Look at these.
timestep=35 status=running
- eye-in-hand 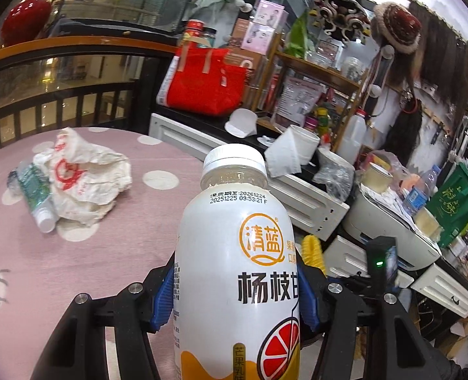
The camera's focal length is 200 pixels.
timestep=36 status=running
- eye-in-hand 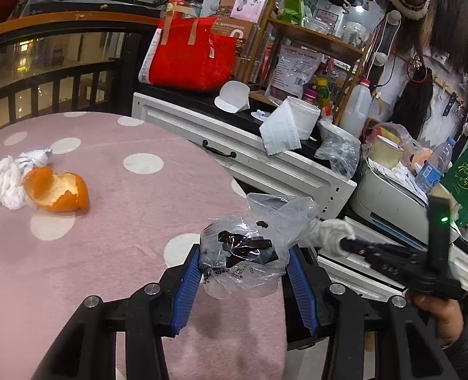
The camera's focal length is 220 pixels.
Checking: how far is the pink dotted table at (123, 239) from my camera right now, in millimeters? 216 millimetres
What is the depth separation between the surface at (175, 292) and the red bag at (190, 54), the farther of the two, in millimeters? 480 millimetres
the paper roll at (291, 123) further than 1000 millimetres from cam No
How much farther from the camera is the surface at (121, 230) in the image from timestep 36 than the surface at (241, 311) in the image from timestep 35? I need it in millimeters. 157 millimetres
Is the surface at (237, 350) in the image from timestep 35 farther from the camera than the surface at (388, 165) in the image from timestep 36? No
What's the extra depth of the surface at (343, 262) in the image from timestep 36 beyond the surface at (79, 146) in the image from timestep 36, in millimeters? 300 millimetres
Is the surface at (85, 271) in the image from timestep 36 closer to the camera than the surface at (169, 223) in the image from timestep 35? Yes
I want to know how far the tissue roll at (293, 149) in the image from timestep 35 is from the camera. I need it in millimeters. 540 millimetres
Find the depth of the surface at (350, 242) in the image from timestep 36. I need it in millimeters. 259 millimetres
